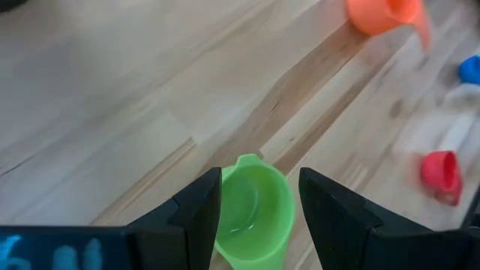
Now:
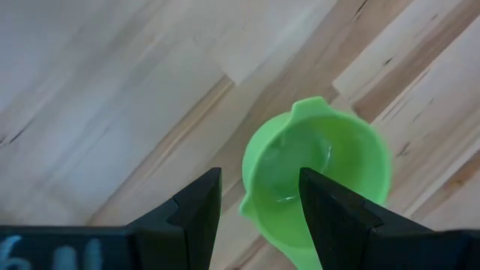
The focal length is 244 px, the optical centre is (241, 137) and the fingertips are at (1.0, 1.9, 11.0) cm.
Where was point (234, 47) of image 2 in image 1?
[199, 120]
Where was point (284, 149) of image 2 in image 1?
[228, 193]
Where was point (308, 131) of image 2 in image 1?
[245, 179]
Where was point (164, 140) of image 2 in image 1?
[139, 182]
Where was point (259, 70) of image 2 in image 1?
[214, 136]
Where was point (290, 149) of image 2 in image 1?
[232, 192]
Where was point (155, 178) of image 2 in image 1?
[126, 214]
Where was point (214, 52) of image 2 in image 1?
[185, 121]
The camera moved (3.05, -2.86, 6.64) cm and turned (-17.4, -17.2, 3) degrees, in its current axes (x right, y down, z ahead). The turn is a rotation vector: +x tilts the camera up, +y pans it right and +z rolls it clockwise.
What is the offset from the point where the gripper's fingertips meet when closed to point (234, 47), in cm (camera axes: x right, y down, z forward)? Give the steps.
Match in image 1: (199, 120)
Lens distortion: small
Corrected for the turn = (199, 120) rotated by (17.4, 17.2, -3) degrees = (270, 42)
Shift in x = 270 - 234 = 36 px
Pixels from centre = 270 - 241 = 29 px
Depth = (focal length * move right - pixels from centre * move ahead) / shift = (244 * 3.05 - 29 * 6.64) / 36 = (744.2 - 192.56) / 36 = 551.64 / 36 = 15.3 cm
Right of the camera = (x - centre x) * depth / focal length = (234 - 241) * 15.3 / 244 = -0.4 cm
Down from the camera = (y - centre y) * depth / focal length = (47 - 137) * 15.3 / 244 = -5.6 cm
From the fingertips = (right, down, depth) - fingertips = (-0.4, -5.6, 15.3) - (1.0, 1.9, 11.0) = (-1.4, -7.5, 4.3) cm
If I closed now, would that point be between the fingertips? no
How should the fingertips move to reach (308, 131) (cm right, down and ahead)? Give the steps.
Match in image 1: (245, 179)
Lens distortion: small
Corrected for the turn = (245, 179) rotated by (17.4, 17.2, -3) degrees = (322, 102)
Shift in y = 102 - 131 = -29 px
Pixels from centre = 102 - 137 = -35 px
Depth = (focal length * move down - pixels from centre * move ahead) / shift = (244 * (-2.86) - (-35) * 6.64) / (-29) = (-697.84 - (-232.4)) / (-29) = -465.44 / (-29) = 16.0 cm
Right of the camera = (x - centre x) * depth / focal length = (308 - 241) * 16.0 / 244 = 4.4 cm
Down from the camera = (y - centre y) * depth / focal length = (131 - 137) * 16.0 / 244 = -0.4 cm
From the fingertips = (right, down, depth) - fingertips = (4.4, -0.4, 16.0) - (1.0, 1.9, 11.0) = (3.4, -2.3, 5.0) cm
If I closed now, would that point be between the fingertips? no
